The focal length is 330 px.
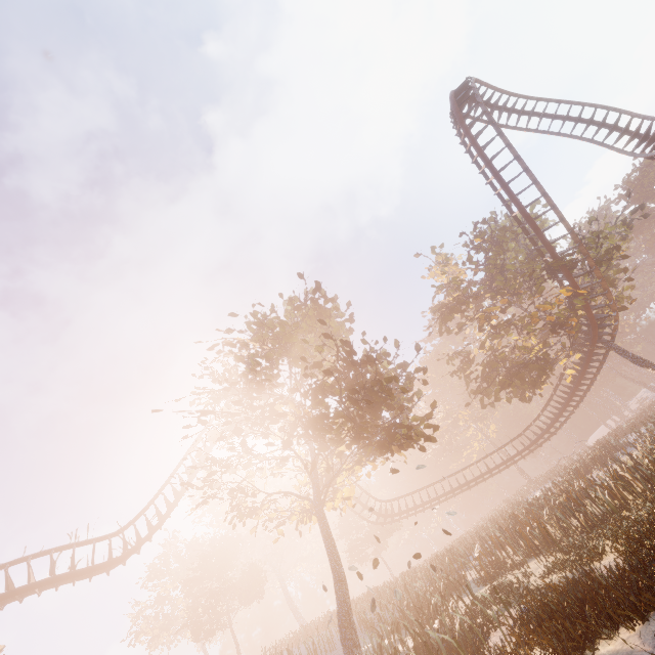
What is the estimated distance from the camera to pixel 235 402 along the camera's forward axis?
36.0ft

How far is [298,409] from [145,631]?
4804 centimetres

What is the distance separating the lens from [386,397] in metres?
12.1

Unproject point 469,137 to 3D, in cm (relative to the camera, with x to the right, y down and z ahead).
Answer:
(871, -1167, 2012)

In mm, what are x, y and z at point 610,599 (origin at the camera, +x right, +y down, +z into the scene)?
(5735, 5506, 6637)

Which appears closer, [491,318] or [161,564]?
[491,318]

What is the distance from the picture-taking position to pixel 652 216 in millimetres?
56281

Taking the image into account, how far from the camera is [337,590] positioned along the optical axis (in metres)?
11.2

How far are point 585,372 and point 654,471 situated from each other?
16.6 metres

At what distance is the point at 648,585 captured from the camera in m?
5.82

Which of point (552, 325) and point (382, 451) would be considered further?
point (552, 325)

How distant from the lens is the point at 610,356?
59469 millimetres

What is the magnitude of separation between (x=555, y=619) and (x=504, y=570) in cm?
1012

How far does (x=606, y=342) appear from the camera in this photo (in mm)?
22922

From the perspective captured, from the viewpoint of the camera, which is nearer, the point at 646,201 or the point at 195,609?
the point at 195,609

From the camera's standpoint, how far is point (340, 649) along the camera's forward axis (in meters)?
16.9

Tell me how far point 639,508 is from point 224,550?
4022 centimetres

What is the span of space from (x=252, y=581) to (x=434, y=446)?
1356 inches

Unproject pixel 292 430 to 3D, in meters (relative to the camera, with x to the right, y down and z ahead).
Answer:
(-1.39, 4.06, 12.92)

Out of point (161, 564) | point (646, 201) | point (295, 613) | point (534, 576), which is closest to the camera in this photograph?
point (534, 576)

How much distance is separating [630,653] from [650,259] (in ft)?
296

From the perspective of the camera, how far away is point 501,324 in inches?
924

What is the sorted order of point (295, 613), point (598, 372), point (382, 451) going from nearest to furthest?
point (382, 451), point (598, 372), point (295, 613)
